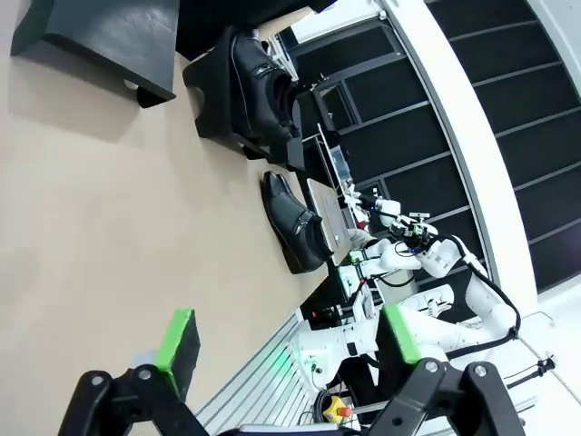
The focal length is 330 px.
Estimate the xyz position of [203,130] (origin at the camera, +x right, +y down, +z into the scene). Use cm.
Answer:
(-15.9, -17.0, 57.7)

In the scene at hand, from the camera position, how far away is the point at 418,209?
4473mm

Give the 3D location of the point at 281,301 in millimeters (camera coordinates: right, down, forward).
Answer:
(-18, 167, 693)

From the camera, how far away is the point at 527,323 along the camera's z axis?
3.58 meters

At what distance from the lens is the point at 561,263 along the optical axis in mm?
3624

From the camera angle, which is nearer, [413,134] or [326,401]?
[326,401]

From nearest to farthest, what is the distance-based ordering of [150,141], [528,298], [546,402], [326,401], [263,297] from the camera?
1. [150,141]
2. [263,297]
3. [326,401]
4. [546,402]
5. [528,298]

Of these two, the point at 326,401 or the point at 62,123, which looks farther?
the point at 326,401

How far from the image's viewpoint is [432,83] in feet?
13.45

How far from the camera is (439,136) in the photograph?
4.31 m

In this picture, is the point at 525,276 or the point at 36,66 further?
the point at 525,276

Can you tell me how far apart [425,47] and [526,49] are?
1701 mm

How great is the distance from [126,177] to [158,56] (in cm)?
15.9

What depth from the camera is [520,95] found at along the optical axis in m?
3.68

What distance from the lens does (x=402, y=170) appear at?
4.50 metres

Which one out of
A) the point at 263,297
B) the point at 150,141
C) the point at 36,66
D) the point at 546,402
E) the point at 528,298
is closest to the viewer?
the point at 36,66

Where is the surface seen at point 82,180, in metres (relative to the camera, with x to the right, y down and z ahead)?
(-0.208, -0.043, 0.283)

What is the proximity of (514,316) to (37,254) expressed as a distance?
3.624 ft

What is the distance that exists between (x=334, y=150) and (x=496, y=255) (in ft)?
9.17

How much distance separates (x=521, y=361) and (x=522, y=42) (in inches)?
177.23

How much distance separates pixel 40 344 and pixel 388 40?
218.60 inches

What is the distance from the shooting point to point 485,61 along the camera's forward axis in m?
3.82

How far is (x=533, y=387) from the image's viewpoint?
7.424 feet
